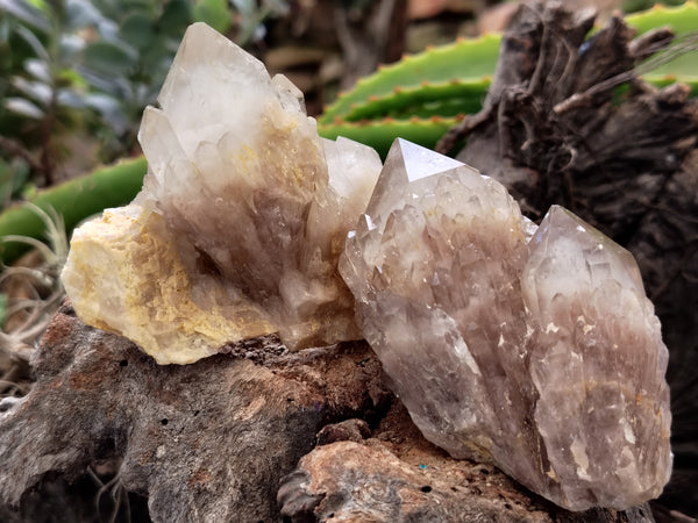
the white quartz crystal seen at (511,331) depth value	26.9 cm.
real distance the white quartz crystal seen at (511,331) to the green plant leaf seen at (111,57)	36.0 cm.
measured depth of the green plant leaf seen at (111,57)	55.9 cm.
